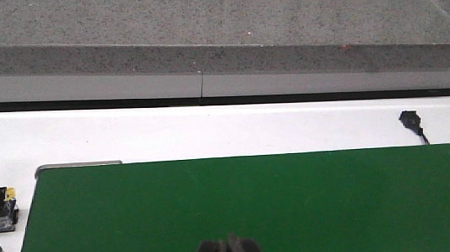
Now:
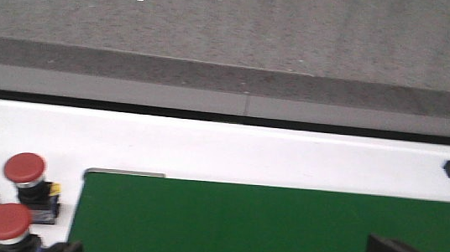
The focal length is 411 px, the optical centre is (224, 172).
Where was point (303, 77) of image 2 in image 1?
[252, 48]
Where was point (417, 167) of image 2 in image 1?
[378, 123]
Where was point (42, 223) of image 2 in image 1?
[1, 231]
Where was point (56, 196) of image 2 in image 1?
[12, 201]
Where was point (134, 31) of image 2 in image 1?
[75, 24]
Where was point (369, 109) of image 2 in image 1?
[323, 73]
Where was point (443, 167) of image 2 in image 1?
[399, 118]
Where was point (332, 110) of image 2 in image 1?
[287, 79]
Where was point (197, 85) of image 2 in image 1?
[148, 71]
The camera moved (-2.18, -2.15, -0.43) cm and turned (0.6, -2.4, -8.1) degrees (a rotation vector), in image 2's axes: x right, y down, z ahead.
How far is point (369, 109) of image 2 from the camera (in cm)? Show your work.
In image 1: (323, 73)
Lens distortion: small
With the camera's turn undone = (323, 73) rotated by (-0.6, 2.4, 8.1) degrees = (354, 93)
Parallax in y = 93 - 109 = -16 px
Pixels from centre = 93 - 172 = -79 px
Depth = (focal length × move down - pixels from centre × move ahead) / parallax = (411 × (-2.15) - (-79) × (-0.43)) / (-16) = (-883.65 - 33.97) / (-16) = -917.62 / (-16) = 57.4 cm
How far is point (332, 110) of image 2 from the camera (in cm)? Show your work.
In image 1: (287, 79)
Lens distortion: small
With the camera's turn undone = (287, 79) rotated by (-0.6, 2.4, 8.1) degrees = (317, 94)
Parallax in y = 94 - 110 = -16 px
Pixels from centre = 94 - 172 = -78 px
Depth = (focal length × move down - pixels from centre × move ahead) / parallax = (411 × (-2.15) - (-78) × (-0.43)) / (-16) = (-883.65 - 33.54) / (-16) = -917.19 / (-16) = 57.3 cm
